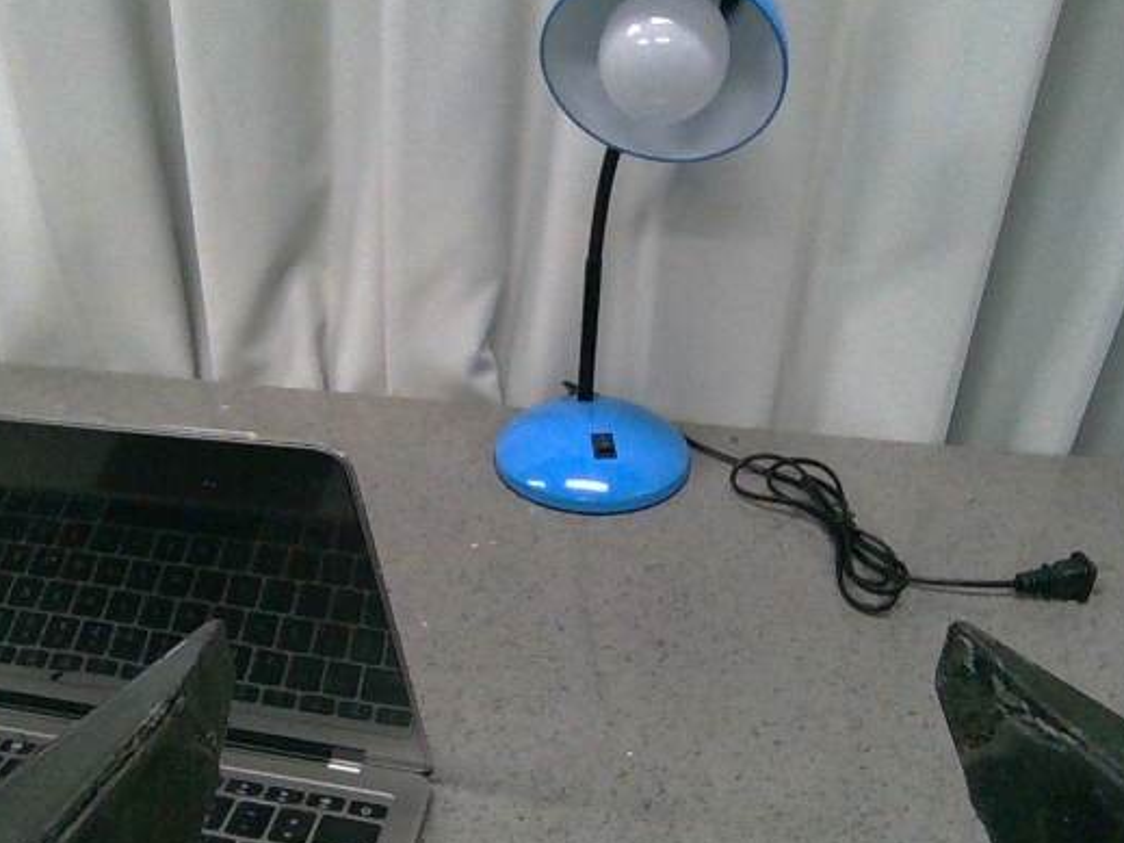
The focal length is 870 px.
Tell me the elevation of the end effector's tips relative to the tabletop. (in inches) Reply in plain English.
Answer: The drop is 10.1 inches.
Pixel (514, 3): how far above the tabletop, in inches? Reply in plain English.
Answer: It's 11.7 inches up.
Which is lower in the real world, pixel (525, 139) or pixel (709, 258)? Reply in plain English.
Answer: Pixel (709, 258) is lower.
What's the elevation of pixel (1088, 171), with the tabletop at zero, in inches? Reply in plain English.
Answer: It's 7.9 inches up.
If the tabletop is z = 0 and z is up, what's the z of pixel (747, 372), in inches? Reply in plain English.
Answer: Its height is 1.8 inches.
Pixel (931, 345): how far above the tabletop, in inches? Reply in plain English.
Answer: It's 3.1 inches up.
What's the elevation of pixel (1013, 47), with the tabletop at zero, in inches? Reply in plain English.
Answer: It's 10.9 inches up.
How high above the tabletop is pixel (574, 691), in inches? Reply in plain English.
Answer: It's 0.0 inches up.
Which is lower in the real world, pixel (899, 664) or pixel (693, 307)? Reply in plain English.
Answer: It's pixel (899, 664).
